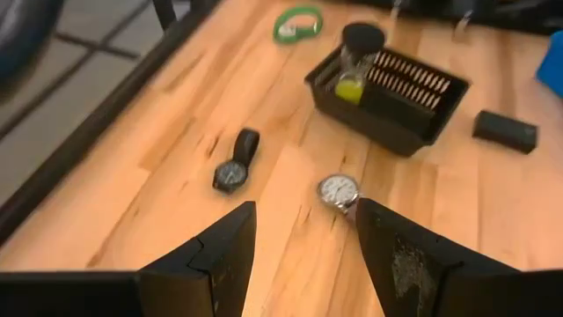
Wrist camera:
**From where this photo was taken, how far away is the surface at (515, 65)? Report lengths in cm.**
about 40.7 cm

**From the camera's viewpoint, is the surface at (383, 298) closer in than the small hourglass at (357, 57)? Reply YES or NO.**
YES

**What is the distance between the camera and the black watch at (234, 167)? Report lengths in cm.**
about 31.2 cm

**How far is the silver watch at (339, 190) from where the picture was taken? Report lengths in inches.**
about 11.5 in

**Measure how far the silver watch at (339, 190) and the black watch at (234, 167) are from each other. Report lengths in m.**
about 0.115 m

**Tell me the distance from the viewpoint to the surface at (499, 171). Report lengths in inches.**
about 12.5 in

